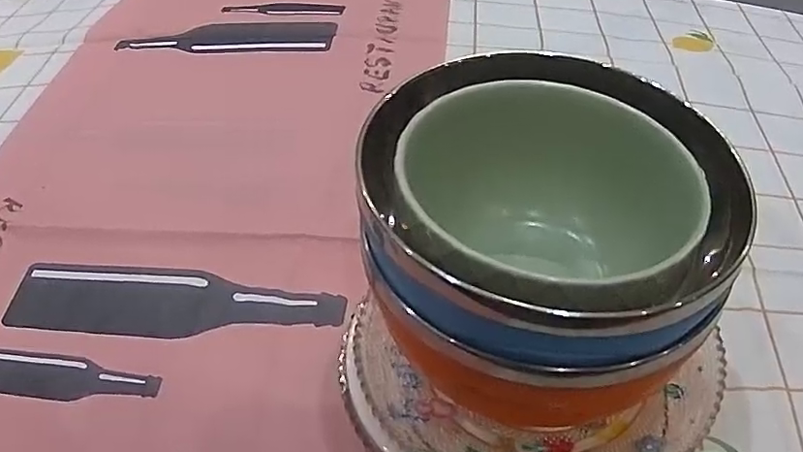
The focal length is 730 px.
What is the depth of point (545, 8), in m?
0.549
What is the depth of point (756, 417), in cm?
29.3
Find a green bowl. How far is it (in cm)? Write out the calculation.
Pixel: (536, 188)
Opposite edges: (396, 174), (709, 209)
Size in pixels = √((709 - 396)² + (209 - 174)²) = 315 px
Real size ≈ 9.8 cm
Depth = focal length · real size / size in pixels = 730 · 9.8 / 315 = 22.7 cm
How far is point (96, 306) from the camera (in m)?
0.326
